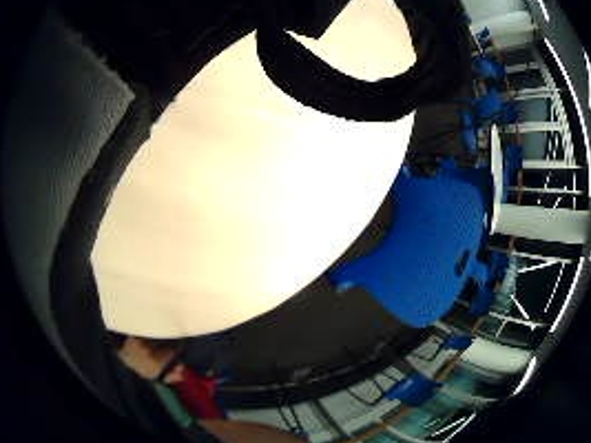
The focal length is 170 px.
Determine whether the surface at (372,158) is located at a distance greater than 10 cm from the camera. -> yes
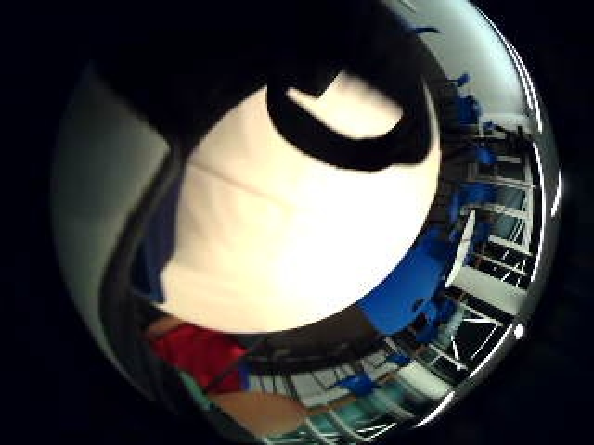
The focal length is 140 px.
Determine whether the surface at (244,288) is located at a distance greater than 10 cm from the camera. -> yes
